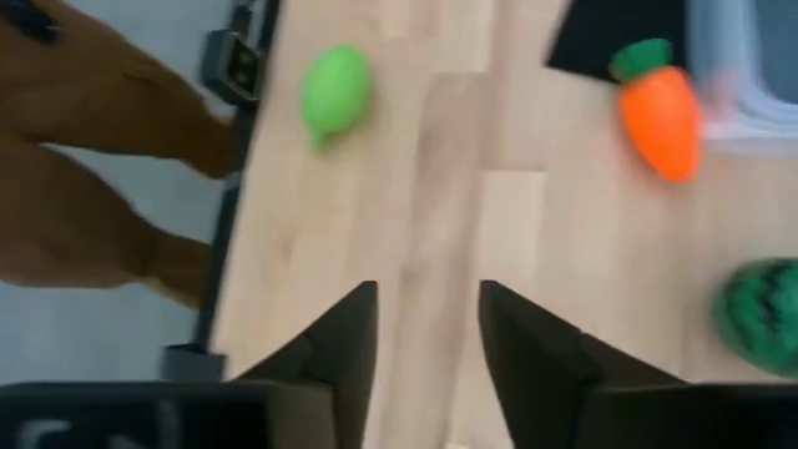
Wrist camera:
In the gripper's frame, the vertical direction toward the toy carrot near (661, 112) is up.
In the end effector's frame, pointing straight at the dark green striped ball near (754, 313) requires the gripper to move down.
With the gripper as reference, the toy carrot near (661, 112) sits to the right.
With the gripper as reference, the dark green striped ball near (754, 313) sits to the right.
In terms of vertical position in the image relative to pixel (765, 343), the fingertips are further up.
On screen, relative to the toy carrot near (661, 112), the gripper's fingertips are lower.
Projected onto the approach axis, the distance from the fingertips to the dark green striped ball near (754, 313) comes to 7.1 centimeters.
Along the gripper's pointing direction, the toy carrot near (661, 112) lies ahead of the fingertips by 15.1 centimeters.
